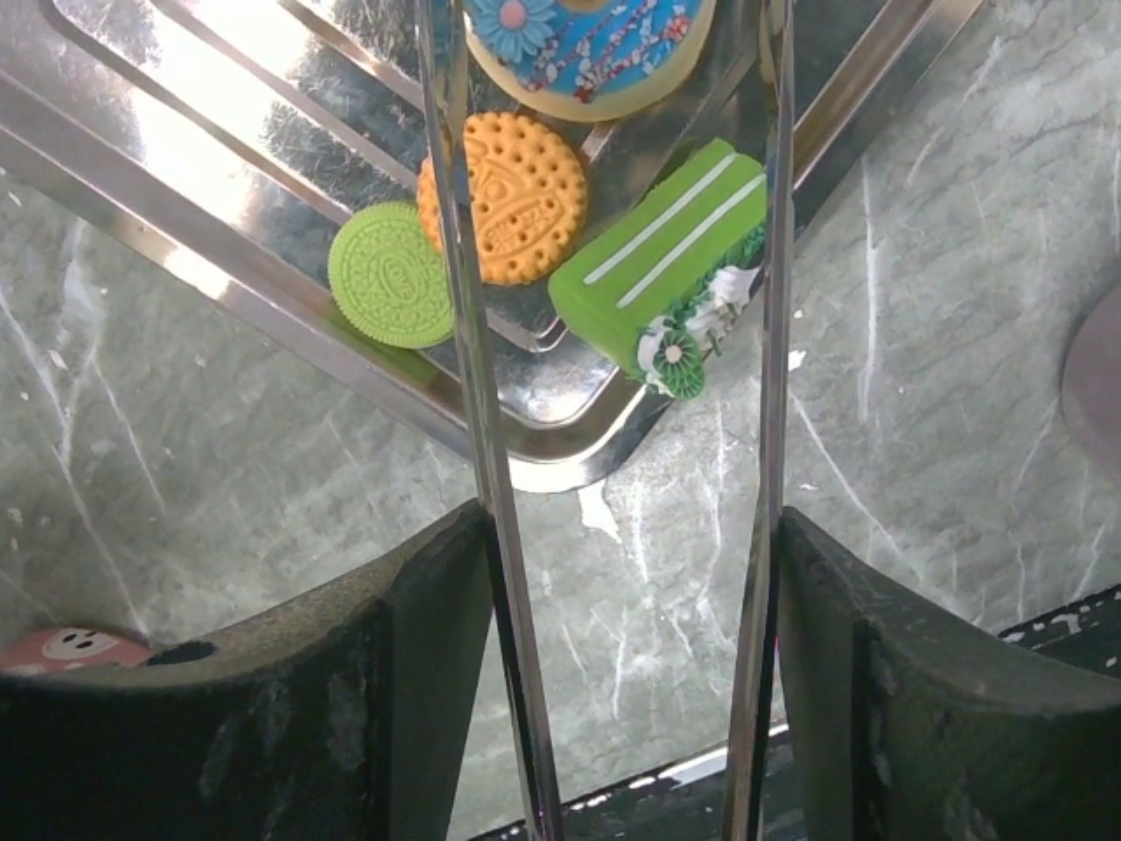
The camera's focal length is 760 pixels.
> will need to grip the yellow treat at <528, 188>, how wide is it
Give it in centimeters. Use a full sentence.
The width across the yellow treat at <528, 188> works out to 3.3 cm.
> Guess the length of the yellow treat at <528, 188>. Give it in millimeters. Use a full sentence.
Tip to tip, the yellow treat at <528, 188> measures about 46 mm.
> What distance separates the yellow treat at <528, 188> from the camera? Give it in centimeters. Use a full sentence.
In camera coordinates, the yellow treat at <528, 188> has a depth of 21.7 cm.
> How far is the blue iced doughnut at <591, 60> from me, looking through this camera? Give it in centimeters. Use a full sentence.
The z-distance from the camera to the blue iced doughnut at <591, 60> is 18.8 cm.
